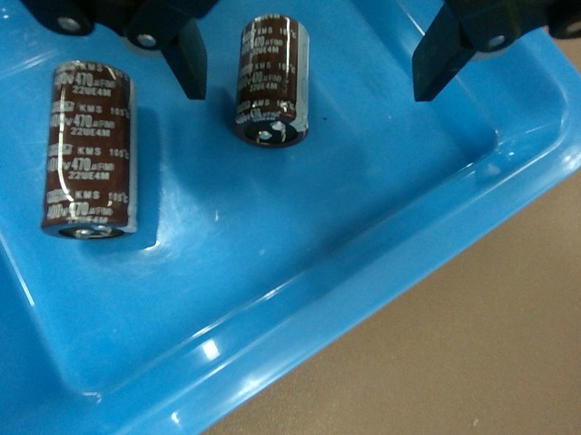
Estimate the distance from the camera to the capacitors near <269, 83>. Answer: 132 mm
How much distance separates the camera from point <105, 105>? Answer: 125 mm
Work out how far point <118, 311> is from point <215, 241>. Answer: 45 mm
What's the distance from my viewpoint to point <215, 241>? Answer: 143 mm
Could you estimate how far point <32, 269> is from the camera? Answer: 132 mm
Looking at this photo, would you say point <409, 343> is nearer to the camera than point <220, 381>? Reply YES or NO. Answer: NO
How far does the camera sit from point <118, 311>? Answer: 132 mm
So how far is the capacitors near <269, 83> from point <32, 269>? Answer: 114 mm
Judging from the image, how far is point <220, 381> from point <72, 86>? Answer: 111 mm
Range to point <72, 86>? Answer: 122 mm
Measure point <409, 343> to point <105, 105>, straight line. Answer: 149 mm
